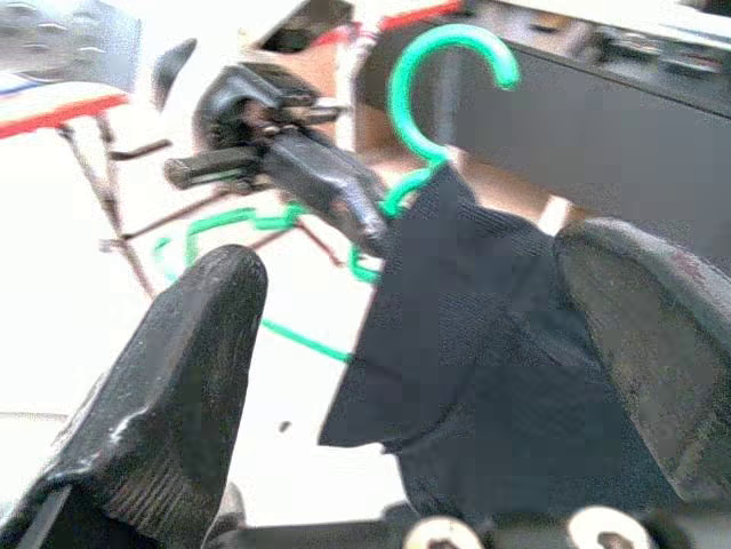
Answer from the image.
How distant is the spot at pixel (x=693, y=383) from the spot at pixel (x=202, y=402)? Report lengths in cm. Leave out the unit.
7.1
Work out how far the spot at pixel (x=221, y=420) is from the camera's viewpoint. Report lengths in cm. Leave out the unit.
7.3
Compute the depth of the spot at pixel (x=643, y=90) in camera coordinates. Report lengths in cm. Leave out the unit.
87.2
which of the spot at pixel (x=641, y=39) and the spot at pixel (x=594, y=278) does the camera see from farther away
spot at pixel (x=641, y=39)
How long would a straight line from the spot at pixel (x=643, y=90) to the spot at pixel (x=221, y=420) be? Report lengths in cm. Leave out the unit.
102.8
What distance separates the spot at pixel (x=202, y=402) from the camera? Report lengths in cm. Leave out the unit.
6.7
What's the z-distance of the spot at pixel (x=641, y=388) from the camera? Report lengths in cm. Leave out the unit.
8.0
